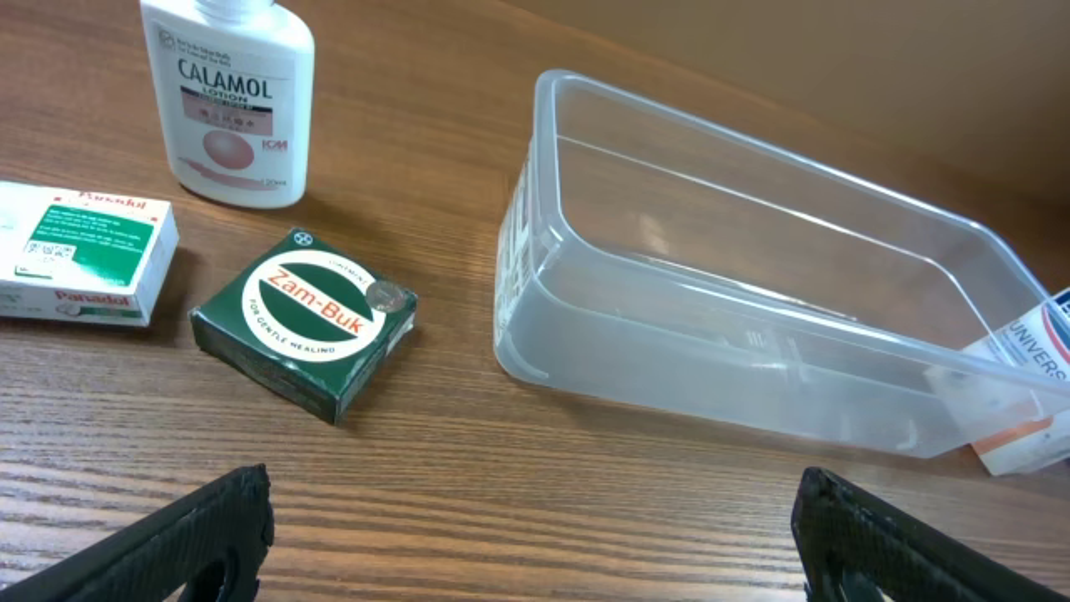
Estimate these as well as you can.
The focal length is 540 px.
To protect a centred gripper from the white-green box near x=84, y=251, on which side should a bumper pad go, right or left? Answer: left
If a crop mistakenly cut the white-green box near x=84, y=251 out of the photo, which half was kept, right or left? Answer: right
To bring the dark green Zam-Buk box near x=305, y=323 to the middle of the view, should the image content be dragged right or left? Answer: right
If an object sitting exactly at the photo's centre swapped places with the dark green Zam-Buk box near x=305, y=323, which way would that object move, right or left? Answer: left
